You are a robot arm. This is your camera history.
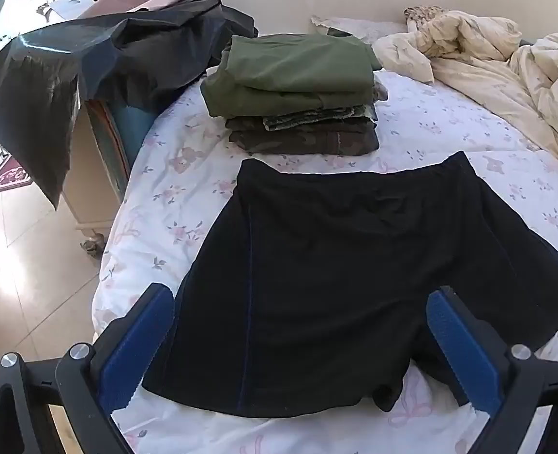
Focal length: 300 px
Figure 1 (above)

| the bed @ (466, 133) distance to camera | 555 mm |
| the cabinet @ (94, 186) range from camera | 713 mm |
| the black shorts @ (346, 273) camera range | 327 mm |
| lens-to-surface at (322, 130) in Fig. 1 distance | 488 mm |
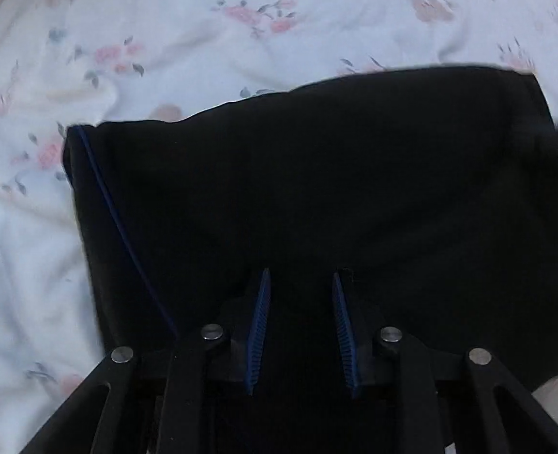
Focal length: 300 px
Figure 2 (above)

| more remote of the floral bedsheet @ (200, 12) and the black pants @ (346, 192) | The floral bedsheet |
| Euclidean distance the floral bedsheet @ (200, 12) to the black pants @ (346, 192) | 142 mm |
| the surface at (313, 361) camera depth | 113 mm |
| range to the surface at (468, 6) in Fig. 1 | 1140 mm |
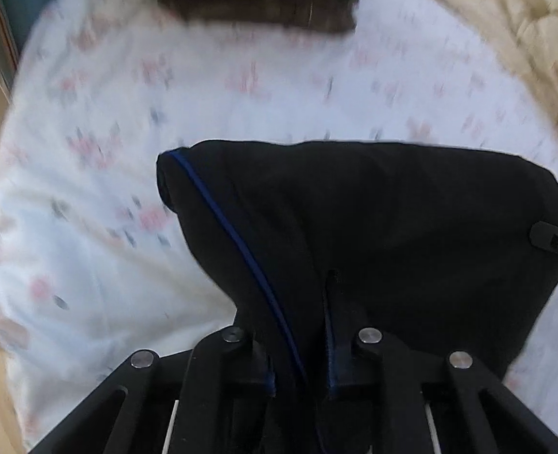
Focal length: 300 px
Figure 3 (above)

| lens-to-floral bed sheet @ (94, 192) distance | 195 mm |
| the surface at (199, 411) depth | 57 mm |
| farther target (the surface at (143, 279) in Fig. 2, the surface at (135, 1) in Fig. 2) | The surface at (135, 1) in Fig. 2 |
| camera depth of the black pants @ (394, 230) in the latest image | 139 mm |
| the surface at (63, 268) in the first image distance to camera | 925 mm |
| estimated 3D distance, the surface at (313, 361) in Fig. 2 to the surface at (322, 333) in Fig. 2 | 13 mm |
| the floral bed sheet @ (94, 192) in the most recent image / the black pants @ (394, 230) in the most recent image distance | 206 mm |
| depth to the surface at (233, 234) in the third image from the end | 368 mm |
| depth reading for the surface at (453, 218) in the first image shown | 376 mm |
